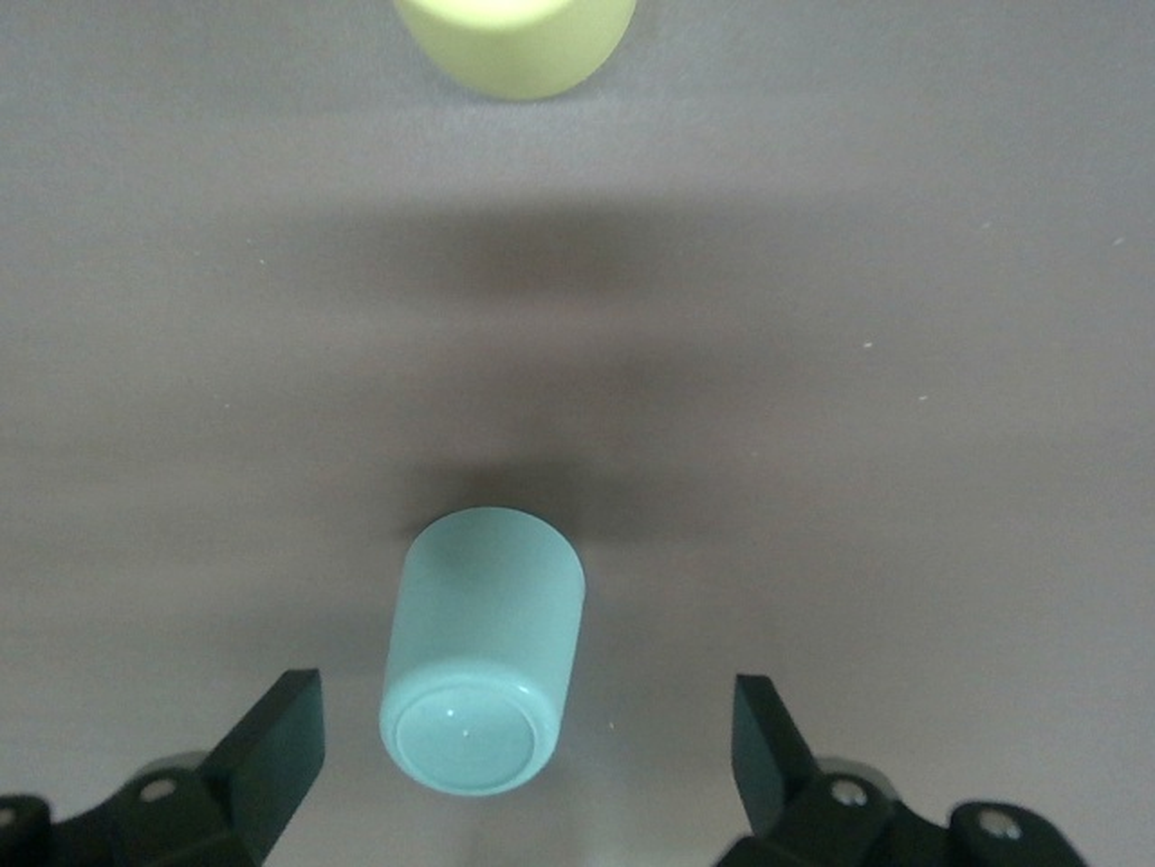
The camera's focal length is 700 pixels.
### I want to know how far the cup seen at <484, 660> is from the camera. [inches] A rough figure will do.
~8 in

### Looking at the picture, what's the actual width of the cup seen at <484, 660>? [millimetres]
~62 mm

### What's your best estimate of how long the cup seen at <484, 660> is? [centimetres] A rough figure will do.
~10 cm

